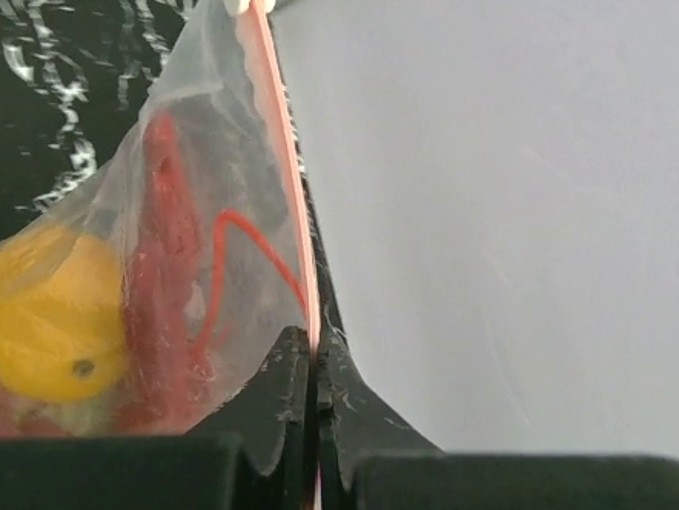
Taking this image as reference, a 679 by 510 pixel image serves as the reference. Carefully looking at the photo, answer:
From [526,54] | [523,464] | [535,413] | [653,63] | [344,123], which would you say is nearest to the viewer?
[523,464]

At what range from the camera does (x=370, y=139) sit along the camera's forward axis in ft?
2.107

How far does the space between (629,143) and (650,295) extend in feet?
0.430

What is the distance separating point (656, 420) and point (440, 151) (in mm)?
316

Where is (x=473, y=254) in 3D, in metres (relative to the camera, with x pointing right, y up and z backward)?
(0.133, 0.000, -0.599)

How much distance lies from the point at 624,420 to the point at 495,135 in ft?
0.940

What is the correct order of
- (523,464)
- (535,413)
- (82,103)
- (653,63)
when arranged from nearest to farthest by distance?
(523,464), (82,103), (653,63), (535,413)

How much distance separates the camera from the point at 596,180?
52.8 cm

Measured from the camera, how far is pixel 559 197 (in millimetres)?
547

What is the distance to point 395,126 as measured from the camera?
0.625 m

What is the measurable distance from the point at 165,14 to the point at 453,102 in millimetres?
277

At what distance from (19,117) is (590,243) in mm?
467

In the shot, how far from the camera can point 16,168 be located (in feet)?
1.256

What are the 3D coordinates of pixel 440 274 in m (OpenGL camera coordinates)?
(0.104, -0.020, -0.622)

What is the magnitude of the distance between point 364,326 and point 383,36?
308 mm

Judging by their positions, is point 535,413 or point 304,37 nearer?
point 535,413

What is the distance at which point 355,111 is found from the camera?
0.647 m

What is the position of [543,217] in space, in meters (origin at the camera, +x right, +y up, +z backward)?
(0.188, 0.034, -0.558)

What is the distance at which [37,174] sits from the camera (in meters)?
0.393

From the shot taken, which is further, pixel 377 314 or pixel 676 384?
pixel 377 314

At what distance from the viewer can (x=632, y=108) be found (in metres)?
0.504

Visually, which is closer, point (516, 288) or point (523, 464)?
point (523, 464)

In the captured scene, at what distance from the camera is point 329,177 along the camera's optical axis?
0.661 m
